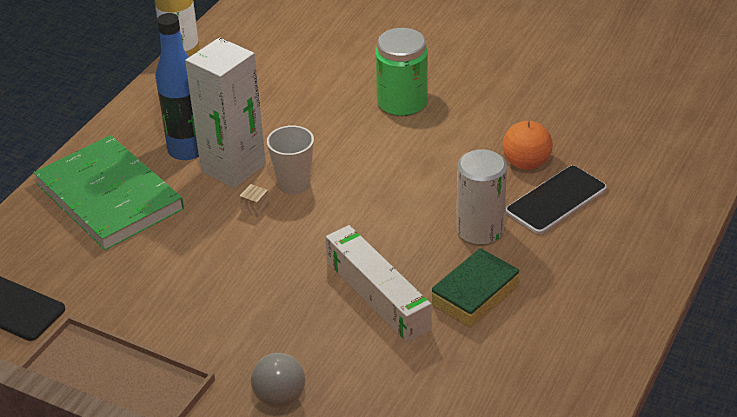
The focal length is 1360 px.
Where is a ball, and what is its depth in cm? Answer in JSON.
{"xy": [278, 380], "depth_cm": 162.4}
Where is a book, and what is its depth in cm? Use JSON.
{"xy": [109, 191], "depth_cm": 195.5}
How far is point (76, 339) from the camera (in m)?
1.762
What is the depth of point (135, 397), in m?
1.684
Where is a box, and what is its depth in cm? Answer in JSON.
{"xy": [379, 283], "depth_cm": 175.6}
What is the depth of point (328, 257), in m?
1.848
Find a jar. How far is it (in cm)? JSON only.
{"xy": [401, 71], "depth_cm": 204.4}
